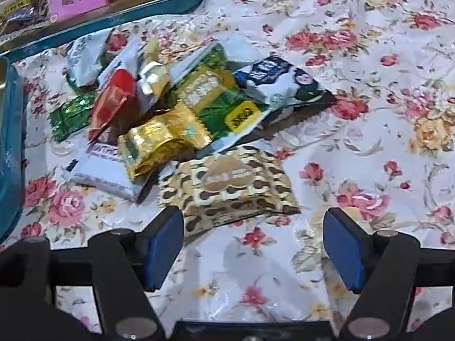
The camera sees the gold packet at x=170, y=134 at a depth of 21.6 cm.
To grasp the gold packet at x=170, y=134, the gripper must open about 2.6 cm.
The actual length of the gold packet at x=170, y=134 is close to 5.0 cm.
